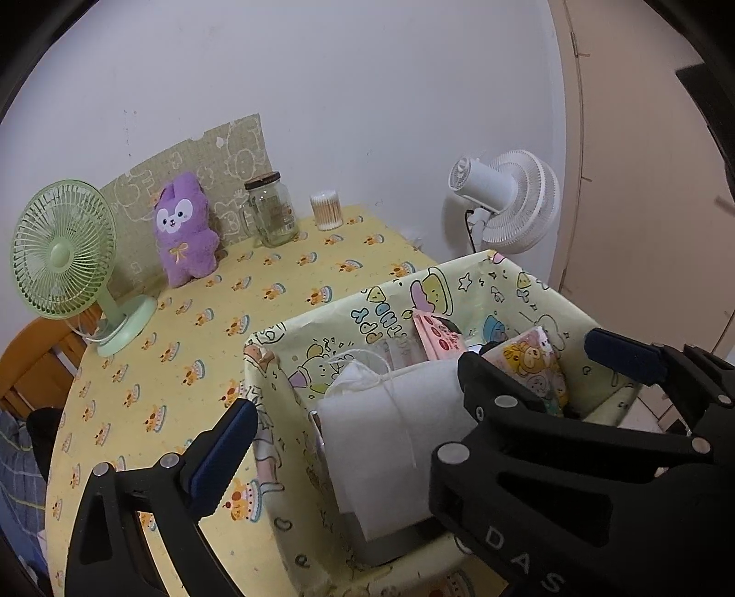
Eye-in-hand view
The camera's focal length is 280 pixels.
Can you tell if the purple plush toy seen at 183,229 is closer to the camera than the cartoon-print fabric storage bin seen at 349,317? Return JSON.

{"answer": false}

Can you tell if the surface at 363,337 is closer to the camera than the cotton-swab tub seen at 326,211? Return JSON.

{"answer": true}

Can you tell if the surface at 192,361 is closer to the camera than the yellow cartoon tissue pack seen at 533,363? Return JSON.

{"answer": false}

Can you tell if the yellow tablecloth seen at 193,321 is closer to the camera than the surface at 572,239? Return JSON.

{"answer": true}

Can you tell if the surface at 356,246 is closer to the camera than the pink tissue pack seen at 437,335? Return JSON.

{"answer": false}

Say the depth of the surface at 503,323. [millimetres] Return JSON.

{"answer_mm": 207}

